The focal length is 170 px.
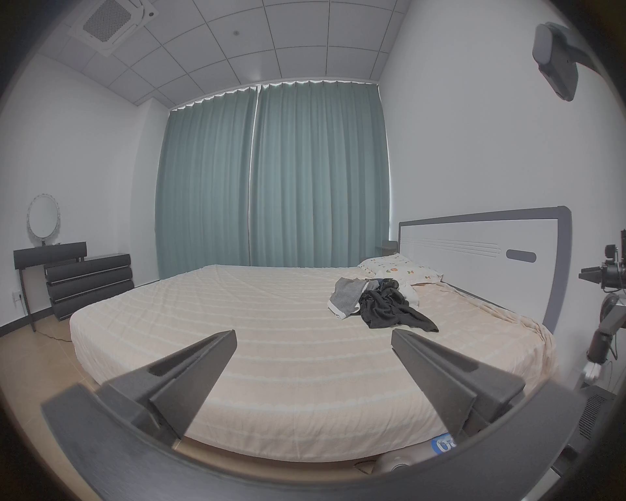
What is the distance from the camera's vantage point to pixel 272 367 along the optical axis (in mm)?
378

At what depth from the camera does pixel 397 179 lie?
5.453 feet

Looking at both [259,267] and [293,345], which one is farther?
[259,267]

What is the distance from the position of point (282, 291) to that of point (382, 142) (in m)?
2.117

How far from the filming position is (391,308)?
64.0 cm

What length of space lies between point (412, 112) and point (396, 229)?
119.8 cm

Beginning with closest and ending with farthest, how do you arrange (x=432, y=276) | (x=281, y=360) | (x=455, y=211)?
(x=281, y=360)
(x=455, y=211)
(x=432, y=276)

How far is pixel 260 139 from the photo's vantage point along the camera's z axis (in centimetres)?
186.7

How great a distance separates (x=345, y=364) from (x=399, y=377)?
142 mm

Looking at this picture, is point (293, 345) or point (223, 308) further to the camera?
point (223, 308)

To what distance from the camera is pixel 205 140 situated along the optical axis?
187.8cm

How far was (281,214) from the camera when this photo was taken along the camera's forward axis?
1970 millimetres

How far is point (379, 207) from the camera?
194.6 centimetres

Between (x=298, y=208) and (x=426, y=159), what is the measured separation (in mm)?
1398

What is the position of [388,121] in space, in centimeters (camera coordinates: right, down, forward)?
(94.9, -159.6, 168.3)

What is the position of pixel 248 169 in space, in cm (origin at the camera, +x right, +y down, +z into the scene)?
(-79.2, -100.5, 191.4)

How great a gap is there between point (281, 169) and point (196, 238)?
147.1 cm

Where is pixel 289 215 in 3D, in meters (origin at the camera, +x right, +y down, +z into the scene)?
(-0.269, -0.406, 1.969)

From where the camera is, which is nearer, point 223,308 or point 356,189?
point 223,308

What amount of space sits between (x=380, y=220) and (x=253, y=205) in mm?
1547

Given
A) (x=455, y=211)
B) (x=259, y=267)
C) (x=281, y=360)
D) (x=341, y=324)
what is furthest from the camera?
(x=259, y=267)

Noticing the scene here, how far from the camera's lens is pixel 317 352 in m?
0.444

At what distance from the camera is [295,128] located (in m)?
1.843
